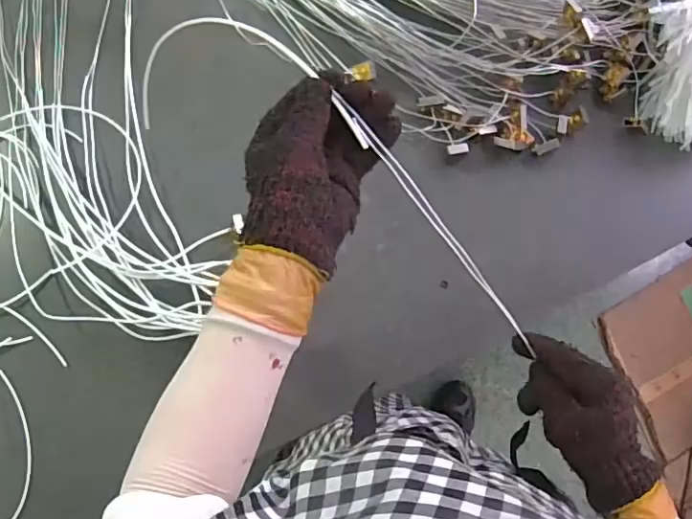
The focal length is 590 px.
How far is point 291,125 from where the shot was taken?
39.8 centimetres

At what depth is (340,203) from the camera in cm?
41.0

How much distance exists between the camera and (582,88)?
2.277ft

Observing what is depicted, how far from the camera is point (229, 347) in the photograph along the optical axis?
0.38m

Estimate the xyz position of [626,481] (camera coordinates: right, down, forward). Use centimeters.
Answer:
(20.6, 15.7, 37.3)

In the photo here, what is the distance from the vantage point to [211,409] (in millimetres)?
367

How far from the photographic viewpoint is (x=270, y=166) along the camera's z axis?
0.39 meters

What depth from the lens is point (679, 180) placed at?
711mm

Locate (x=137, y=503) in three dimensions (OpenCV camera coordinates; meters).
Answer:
(-0.134, 0.151, 0.333)

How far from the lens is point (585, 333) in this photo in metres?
1.39

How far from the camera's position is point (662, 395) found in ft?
4.32

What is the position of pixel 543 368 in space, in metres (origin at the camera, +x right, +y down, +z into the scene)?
(0.156, 0.083, 0.440)

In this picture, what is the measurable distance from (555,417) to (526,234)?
0.34 metres
